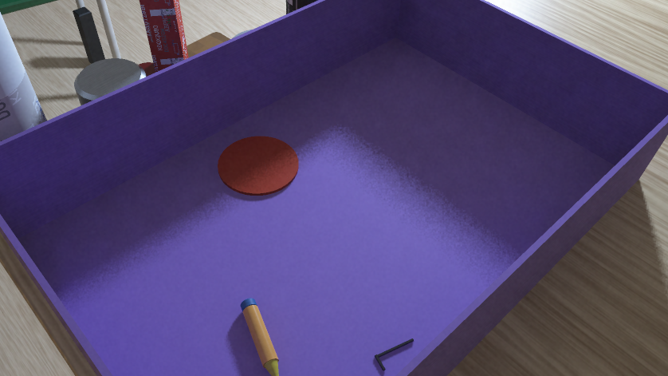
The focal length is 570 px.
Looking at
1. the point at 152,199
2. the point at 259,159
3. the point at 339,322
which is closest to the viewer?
the point at 339,322

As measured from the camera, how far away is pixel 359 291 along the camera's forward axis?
56.1 cm

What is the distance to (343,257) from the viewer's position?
588 mm

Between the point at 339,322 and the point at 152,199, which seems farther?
the point at 152,199

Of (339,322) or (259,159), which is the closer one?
(339,322)

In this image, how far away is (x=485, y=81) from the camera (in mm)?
782

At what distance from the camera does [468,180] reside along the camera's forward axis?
67.1 cm

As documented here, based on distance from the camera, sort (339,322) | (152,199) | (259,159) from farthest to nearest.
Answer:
(259,159) > (152,199) > (339,322)

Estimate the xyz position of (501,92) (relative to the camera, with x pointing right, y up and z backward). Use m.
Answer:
(0.228, 0.130, -0.772)

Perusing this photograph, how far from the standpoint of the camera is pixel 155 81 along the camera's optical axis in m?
0.59

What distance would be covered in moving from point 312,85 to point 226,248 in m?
0.29

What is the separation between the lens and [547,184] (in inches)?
26.48

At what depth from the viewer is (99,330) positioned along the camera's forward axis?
1.707 feet

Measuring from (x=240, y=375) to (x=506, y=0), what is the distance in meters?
0.77

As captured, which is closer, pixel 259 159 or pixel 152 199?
pixel 152 199

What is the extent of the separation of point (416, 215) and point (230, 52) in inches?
11.05

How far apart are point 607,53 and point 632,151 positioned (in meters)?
0.39

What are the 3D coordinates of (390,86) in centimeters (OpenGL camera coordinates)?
(7.8, 14.1, -78.6)

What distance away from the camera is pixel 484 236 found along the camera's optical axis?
0.62 metres

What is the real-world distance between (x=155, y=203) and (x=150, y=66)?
215 millimetres

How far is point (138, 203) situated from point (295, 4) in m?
0.33

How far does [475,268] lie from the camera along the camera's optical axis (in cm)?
58.7

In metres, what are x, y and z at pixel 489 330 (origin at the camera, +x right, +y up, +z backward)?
(0.148, -0.135, -0.538)
